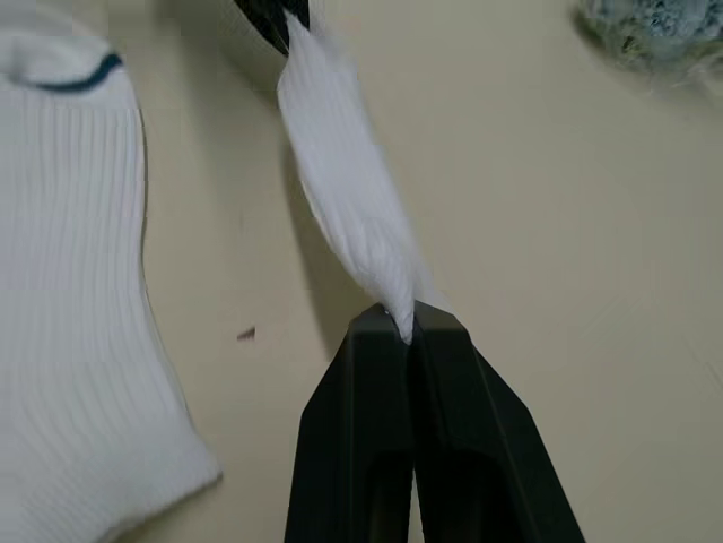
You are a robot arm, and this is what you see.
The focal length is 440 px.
- camera distance pixel (182, 382) minus pixel (393, 304): 5 cm
- camera distance pixel (93, 155) minus pixel (211, 468): 3 cm
- camera distance pixel (151, 258) minus pixel (52, 332): 2 cm
- estimated depth of pixel (51, 335): 13 cm
- distance between pixel (52, 332) and pixel (151, 258): 4 cm
